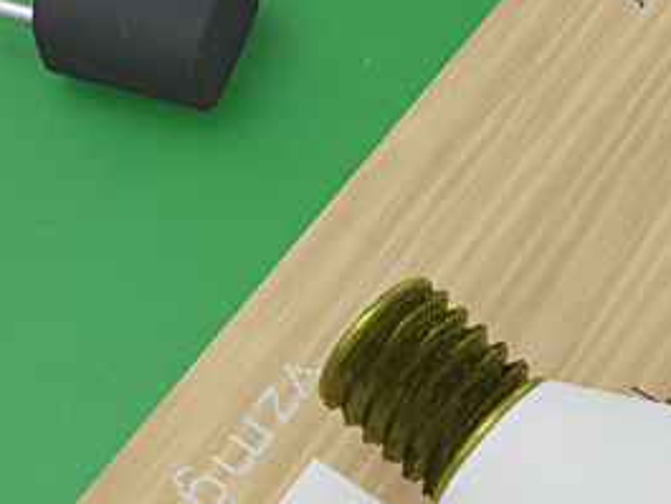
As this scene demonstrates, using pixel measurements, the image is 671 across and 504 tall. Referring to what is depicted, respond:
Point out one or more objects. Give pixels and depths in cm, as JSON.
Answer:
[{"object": "charger", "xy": [137, 1], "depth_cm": 24.6}]

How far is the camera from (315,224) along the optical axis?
0.816 feet

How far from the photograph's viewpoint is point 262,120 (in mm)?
263

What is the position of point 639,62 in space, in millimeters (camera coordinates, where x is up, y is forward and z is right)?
(39, 266, 62)

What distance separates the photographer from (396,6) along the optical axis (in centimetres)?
27.6

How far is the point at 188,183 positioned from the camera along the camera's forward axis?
0.256 metres

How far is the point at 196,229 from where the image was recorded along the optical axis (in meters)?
0.251

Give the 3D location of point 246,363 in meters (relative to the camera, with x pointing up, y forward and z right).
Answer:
(-0.019, 0.235, -0.015)

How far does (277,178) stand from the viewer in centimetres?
25.7

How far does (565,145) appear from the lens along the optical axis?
0.257 meters

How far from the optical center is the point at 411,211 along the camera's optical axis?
0.820 feet
